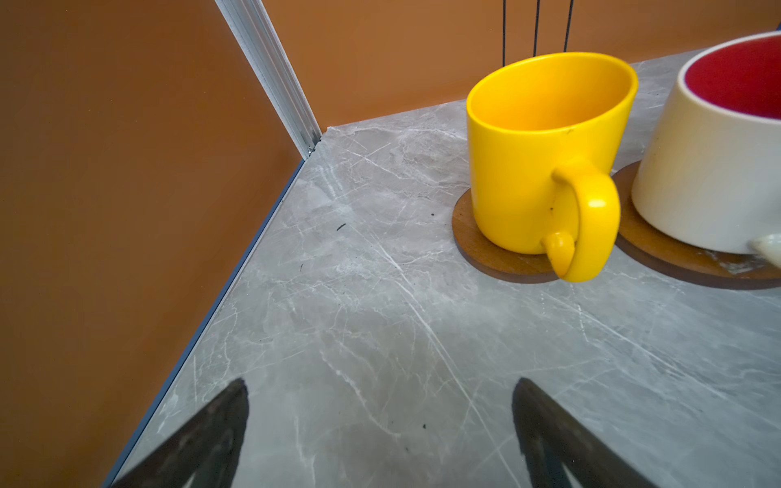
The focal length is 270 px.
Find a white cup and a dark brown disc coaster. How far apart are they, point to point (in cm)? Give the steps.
White cup: pixel (706, 190), depth ≈ 14.6 cm
Dark brown disc coaster: pixel (505, 265), depth ≈ 20.3 cm
Offset across the image ≈ 9.2 cm
Depth offset = 20.3 - 14.6 = 5.7 cm
Total distance = sqrt(offset across the image^2 + depth offset^2) = sqrt(9.2^2 + 5.7^2) = 10.8 cm
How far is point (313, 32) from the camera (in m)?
0.409
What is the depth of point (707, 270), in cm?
16.1
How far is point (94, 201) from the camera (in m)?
0.252
